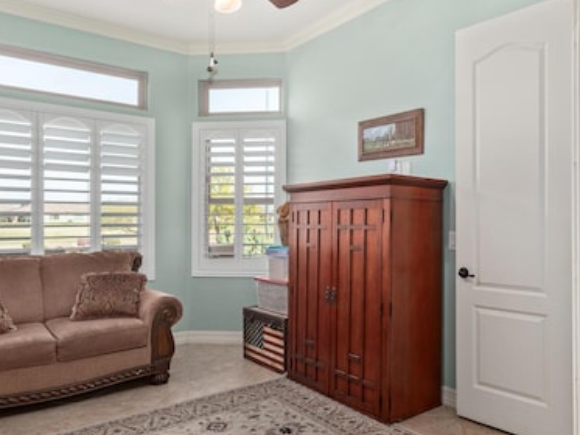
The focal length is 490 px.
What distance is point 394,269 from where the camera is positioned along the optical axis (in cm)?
311

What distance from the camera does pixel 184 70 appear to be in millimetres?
5495

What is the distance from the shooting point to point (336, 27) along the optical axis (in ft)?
14.9

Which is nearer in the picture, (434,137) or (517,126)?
(517,126)

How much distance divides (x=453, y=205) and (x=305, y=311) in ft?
4.68

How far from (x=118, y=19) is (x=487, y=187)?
12.7 ft

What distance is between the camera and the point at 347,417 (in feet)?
10.7

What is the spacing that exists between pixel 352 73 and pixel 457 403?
2845mm

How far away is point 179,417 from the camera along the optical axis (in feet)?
11.1

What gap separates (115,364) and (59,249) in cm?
148

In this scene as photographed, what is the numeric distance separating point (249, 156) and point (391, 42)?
201cm

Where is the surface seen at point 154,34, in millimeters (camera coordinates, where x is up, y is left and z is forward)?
(1920, 1391, 5254)

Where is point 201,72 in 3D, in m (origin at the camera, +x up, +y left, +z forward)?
(1.60, 0.95, 5.45)

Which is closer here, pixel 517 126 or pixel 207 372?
pixel 517 126

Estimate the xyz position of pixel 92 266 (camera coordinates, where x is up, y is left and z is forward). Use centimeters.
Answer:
(-42, 171, 457)

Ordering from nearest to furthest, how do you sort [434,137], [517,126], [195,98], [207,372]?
[517,126]
[434,137]
[207,372]
[195,98]

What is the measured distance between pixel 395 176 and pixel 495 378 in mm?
1403

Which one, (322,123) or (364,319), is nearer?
(364,319)

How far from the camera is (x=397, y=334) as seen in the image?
3142mm

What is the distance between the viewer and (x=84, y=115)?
4945 millimetres

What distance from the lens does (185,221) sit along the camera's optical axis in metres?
5.48

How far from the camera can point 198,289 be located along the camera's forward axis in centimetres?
542

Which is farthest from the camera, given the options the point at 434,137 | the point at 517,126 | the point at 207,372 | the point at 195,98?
the point at 195,98
